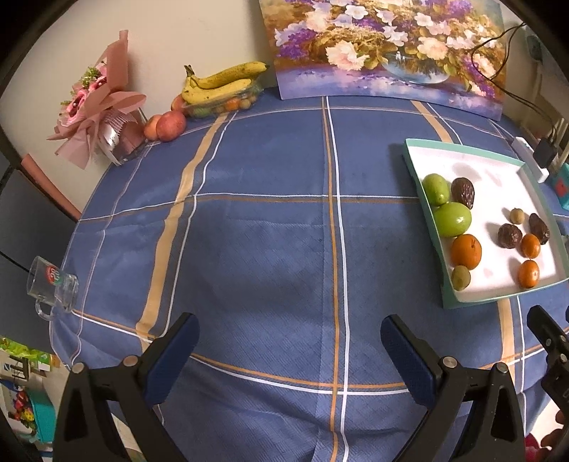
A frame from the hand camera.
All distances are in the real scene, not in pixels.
straight-line distance the spot at pixel (449, 219) to the spot at pixel (248, 268) ... 22.7 cm
the spot at pixel (248, 268) vs the spot at pixel (301, 423) depth delta ... 8.7 cm
farther of the spot at pixel (120, 152) and the spot at pixel (205, 261) ... The spot at pixel (120, 152)
camera-to-spot at pixel (218, 111) distance ... 41.8 cm
camera-to-spot at pixel (249, 106) distance ... 40.2 cm
